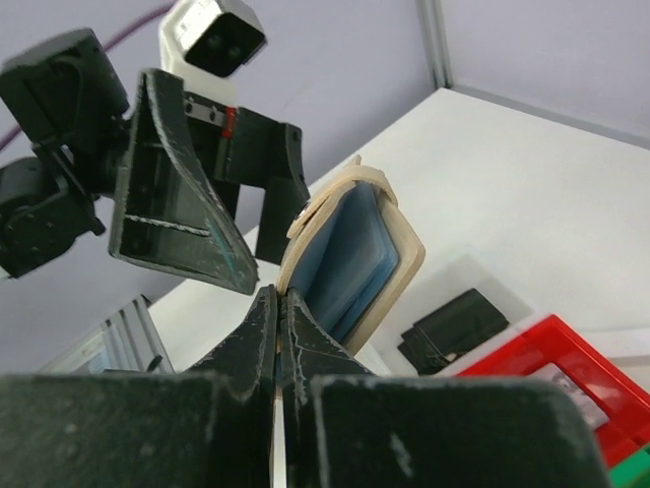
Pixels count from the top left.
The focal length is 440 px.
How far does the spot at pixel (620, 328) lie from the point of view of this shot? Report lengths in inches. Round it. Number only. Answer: 19
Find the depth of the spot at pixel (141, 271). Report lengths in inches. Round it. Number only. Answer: 30
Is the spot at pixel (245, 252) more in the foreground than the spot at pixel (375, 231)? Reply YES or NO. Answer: NO.
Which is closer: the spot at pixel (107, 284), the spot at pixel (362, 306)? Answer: spot at pixel (362, 306)
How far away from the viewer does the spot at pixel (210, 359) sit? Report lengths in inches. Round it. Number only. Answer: 3
